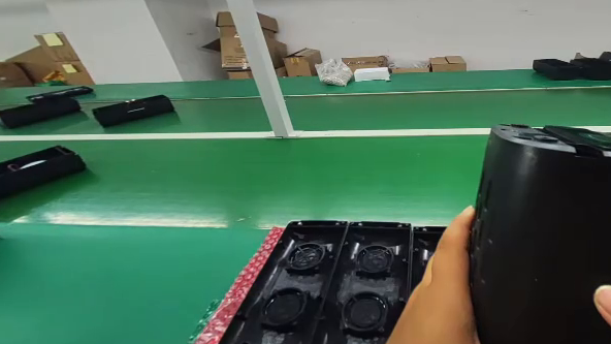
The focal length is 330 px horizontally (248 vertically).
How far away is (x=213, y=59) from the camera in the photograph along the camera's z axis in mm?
3673

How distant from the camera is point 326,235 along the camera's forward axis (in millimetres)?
549

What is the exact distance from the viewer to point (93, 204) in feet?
2.883

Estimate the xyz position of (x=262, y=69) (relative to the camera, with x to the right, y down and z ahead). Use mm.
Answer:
(-107, -336, 816)

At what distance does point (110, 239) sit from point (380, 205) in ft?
1.557

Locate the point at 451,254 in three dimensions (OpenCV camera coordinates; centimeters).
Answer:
(8.1, 6.1, 18.4)

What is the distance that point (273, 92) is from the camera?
864 mm

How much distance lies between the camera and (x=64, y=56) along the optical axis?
15.274ft

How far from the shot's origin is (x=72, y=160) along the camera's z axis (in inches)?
40.68

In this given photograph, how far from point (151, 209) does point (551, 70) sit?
57.40 inches

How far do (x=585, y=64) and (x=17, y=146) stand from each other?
189.0 centimetres

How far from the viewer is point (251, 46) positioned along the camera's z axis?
765 millimetres

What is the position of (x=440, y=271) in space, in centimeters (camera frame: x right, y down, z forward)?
(7.4, 7.2, 18.4)

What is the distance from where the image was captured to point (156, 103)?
143.5cm

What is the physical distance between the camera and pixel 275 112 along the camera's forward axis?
908mm
